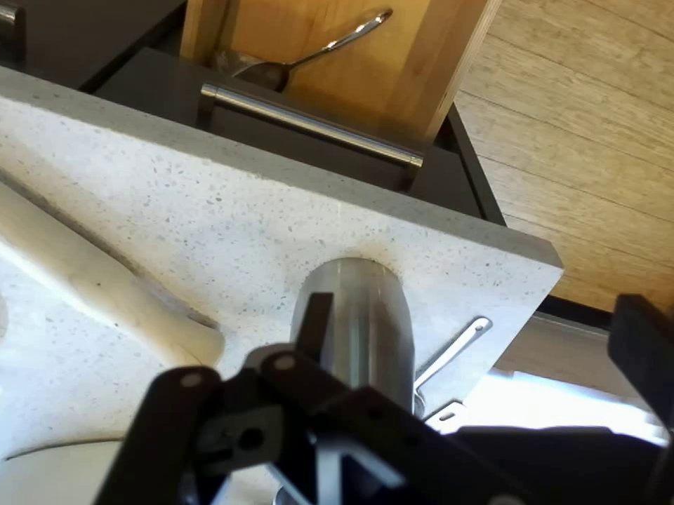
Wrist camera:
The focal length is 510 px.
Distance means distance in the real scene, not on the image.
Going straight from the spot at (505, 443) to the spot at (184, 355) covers 319 mm.
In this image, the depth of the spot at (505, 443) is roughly 90 mm.
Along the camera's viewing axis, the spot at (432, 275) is 376 mm out.
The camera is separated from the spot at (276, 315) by 404 mm.
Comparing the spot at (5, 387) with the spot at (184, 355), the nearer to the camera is the spot at (184, 355).
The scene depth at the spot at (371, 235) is 357 mm.
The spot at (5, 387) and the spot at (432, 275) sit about 369 mm from each other.
